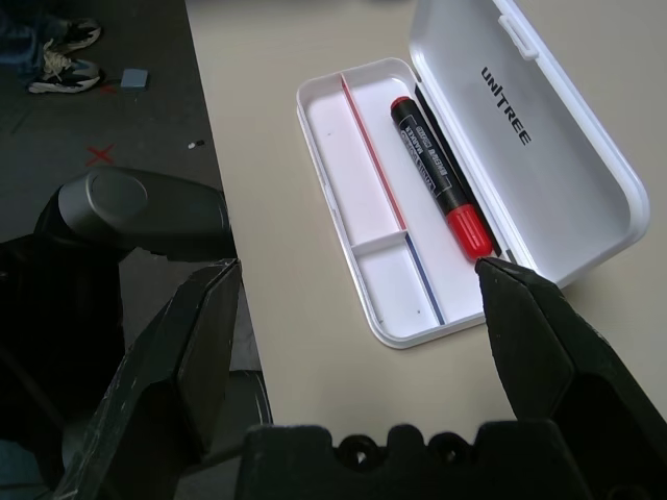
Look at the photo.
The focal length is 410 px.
Under 1000 millimetres from the camera, the point at (191, 254)? Return a boolean.
=> True
So how far away from us is the point at (300, 228) in this picture? Give it in mm. Reply in plain English.
=> Close to 267 millimetres.
Quick one: the point at (375, 51) nearer the lens than the point at (483, 275)? Return a boolean.
=> False
I need the depth offset of the point at (252, 175) relative to the point at (132, 409), please. Give it in mm. Reply in plain English.
=> Around 215 millimetres, I think.
How distant is the point at (191, 254) from the point at (132, 409)? Give it in mm. Reply in plain English.
=> The distance is about 468 millimetres.
Length of the straight line joining the point at (39, 91) and the point at (300, 228)? Give it in mm. Reply in plain English.
=> Roughly 1489 millimetres in a straight line.
